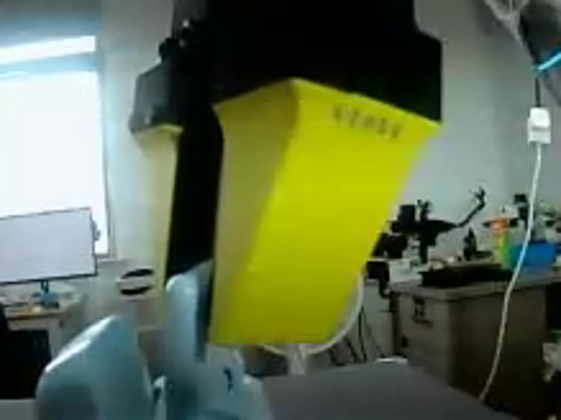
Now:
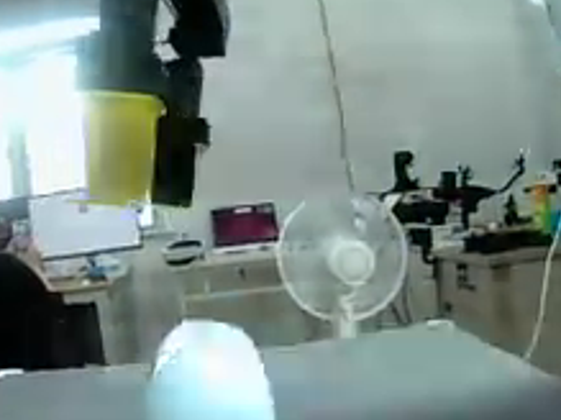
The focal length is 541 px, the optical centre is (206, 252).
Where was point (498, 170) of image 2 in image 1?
[458, 204]
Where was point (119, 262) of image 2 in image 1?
[72, 289]
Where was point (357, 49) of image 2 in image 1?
hidden
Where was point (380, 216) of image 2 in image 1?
hidden
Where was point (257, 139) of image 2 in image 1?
hidden
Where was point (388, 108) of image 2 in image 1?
hidden
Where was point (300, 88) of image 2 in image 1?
hidden
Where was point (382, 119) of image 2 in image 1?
hidden
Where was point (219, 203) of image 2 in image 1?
hidden
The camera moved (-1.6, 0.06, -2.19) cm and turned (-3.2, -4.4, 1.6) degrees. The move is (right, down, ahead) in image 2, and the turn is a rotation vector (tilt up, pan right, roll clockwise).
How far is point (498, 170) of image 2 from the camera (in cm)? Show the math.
Match in image 1: (458, 204)
Lens distortion: too large to triangulate
Depth ≈ 274.5 cm
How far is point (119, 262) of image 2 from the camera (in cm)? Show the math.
Match in image 1: (72, 289)
Lens distortion: small
With the camera's turn undone = (72, 289) rotated by (3.2, 4.4, -1.6) degrees = (116, 261)
Shift in x = 116 - 119 = -3 px, too small to triangulate
Depth ≈ 246.7 cm
